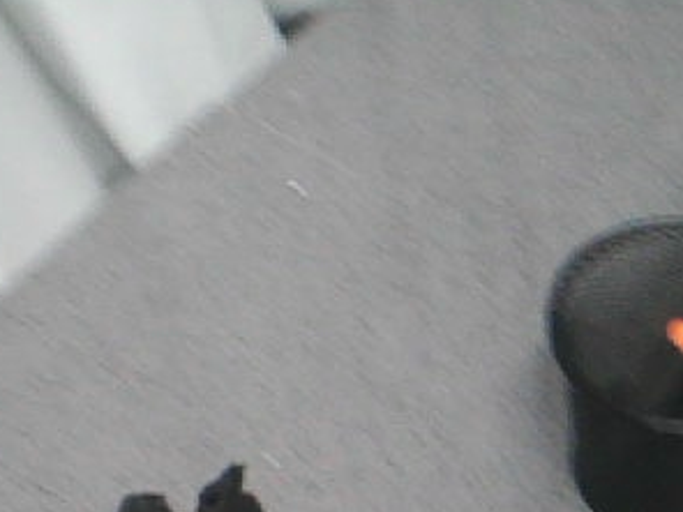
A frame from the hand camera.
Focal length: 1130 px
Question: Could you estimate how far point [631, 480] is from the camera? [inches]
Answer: 16.8

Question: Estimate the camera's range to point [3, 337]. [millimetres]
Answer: 590

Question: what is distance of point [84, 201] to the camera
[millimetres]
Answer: 637

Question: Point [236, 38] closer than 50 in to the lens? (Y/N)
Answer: Y

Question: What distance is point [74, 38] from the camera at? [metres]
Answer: 0.589

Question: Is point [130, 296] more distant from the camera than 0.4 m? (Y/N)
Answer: Y

